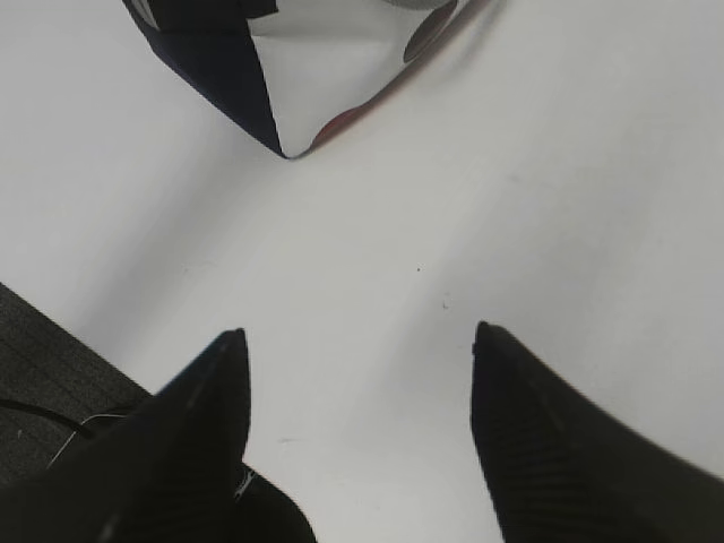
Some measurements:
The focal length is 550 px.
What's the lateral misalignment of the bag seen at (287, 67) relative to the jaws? left: 0.036 metres
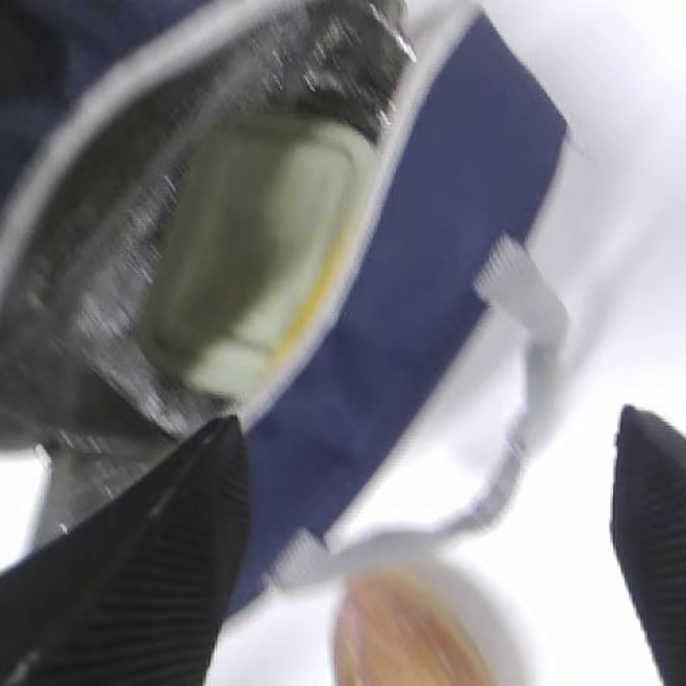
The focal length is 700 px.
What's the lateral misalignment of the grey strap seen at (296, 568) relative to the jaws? left: 0.036 metres
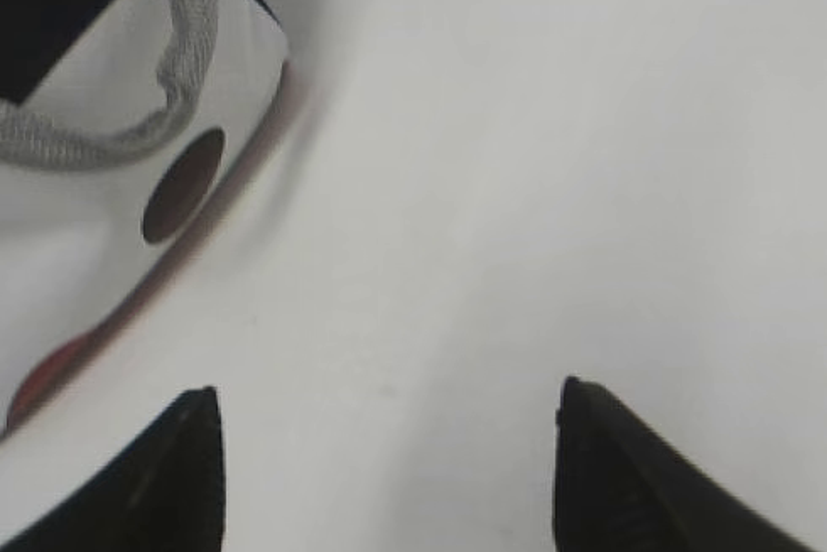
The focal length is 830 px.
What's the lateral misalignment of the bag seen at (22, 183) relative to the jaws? left: 0.102 metres
